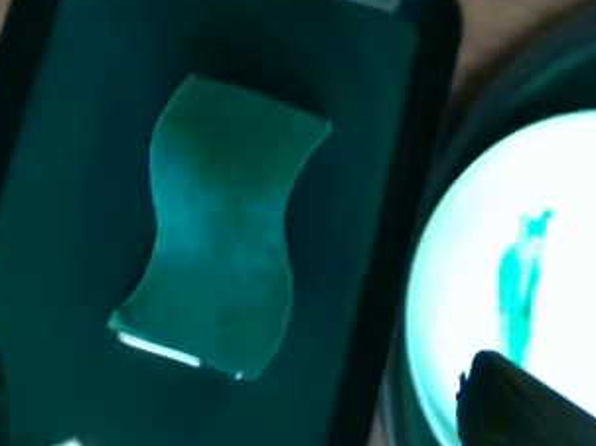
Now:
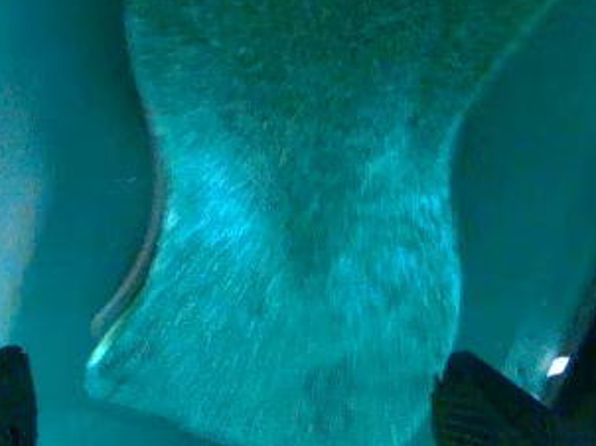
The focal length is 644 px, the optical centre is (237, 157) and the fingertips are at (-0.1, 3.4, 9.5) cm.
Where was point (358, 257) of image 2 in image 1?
[245, 257]
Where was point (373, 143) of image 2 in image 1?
[249, 205]
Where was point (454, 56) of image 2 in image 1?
[275, 165]
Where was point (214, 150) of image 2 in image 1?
[180, 211]
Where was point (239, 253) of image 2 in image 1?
[189, 255]
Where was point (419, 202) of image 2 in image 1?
[271, 235]
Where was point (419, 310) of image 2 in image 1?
[274, 286]
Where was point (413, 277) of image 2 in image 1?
[271, 269]
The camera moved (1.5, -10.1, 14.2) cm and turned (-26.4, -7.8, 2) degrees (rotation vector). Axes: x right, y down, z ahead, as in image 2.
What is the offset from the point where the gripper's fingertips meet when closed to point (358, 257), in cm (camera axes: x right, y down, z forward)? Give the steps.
Match in image 1: (245, 257)
Lens distortion: small
Corrected for the turn = (245, 257) rotated by (26.4, 7.8, -2) degrees = (335, -50)
Shift in y = -50 - 257 = -307 px
Pixels from centre = -50 - 157 = -207 px
Depth = (focal length × move down - pixels from centre × move ahead) / shift = (644 × (-10.1) - (-207) × 14.2) / (-307) = (-6504.4 - (-2939.4)) / (-307) = -3565 / (-307) = 11.6 cm
Right of the camera = (x - centre x) × depth / focal length = (358 - 237) × 11.6 / 644 = 2.2 cm
Down from the camera = (y - centre y) × depth / focal length = (257 - 157) × 11.6 / 644 = 1.8 cm
Offset = (right, down, depth) - fingertips = (2.2, 1.8, 11.6) - (-0.1, 3.4, 9.5) = (2.3, -1.6, 2.1) cm
Between the fingers? no
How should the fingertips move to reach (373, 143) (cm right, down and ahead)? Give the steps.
Match in image 1: (249, 205)
Lens distortion: small
Corrected for the turn = (249, 205) rotated by (26.4, 7.8, -2) degrees = (340, -109)
Shift in y = -109 - 143 = -252 px
Pixels from centre = -109 - 157 = -266 px
Depth = (focal length × move down - pixels from centre × move ahead) / shift = (644 × (-10.1) - (-266) × 14.2) / (-252) = (-6504.4 - (-3777.2)) / (-252) = -2727.2 / (-252) = 10.8 cm
Right of the camera = (x - centre x) × depth / focal length = (373 - 237) × 10.8 / 644 = 2.3 cm
Down from the camera = (y - centre y) × depth / focal length = (143 - 157) × 10.8 / 644 = -0.2 cm
Offset = (right, down, depth) - fingertips = (2.3, -0.2, 10.8) - (-0.1, 3.4, 9.5) = (2.4, -3.6, 1.3) cm
Between the fingers? no
